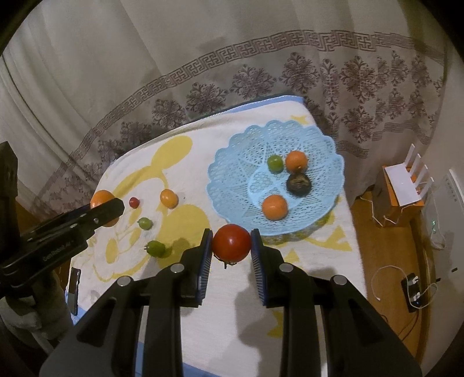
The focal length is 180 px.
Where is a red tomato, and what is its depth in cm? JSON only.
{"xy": [231, 242], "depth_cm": 11.1}
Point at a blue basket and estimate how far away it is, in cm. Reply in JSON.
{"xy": [232, 162], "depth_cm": 32.7}
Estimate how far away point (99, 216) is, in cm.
12.8
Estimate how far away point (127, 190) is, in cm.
48.0
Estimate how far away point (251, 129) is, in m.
0.322
